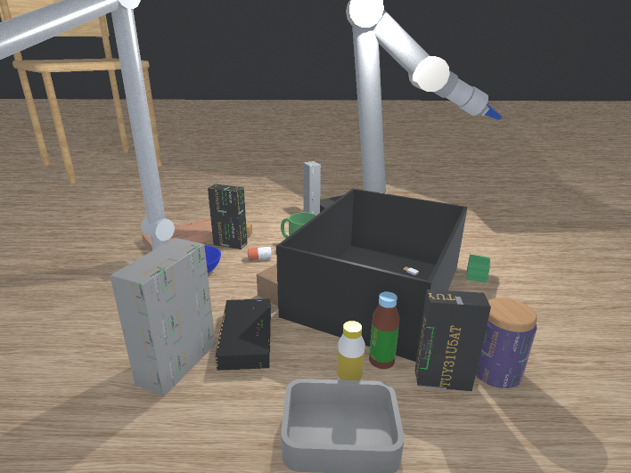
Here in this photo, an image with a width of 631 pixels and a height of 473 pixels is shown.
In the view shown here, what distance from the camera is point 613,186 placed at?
1718 millimetres

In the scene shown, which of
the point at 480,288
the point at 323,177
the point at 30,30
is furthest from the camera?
the point at 323,177

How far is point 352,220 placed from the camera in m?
1.166

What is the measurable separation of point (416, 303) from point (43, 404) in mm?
636

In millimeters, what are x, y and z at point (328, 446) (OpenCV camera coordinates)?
(17, 278, 550)

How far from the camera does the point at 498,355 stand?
68.2 cm

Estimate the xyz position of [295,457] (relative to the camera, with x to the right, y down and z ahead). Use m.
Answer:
(-0.027, 0.296, 0.555)

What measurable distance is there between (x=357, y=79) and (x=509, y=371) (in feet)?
2.547

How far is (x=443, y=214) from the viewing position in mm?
1043

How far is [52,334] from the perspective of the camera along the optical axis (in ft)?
2.694

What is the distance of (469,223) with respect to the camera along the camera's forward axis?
1359mm

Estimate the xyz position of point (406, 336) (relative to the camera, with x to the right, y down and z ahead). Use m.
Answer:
(0.165, 0.180, 0.753)

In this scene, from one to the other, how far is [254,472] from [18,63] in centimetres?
187.3

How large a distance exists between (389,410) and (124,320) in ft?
1.419

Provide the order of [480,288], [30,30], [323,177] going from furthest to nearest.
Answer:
[323,177], [480,288], [30,30]

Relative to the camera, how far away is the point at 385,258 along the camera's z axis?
1123 mm

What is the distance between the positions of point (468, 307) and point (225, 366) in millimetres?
422

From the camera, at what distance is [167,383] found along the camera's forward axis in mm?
682

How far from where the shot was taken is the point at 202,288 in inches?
28.67

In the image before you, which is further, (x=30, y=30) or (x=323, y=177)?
(x=323, y=177)

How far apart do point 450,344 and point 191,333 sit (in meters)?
0.435
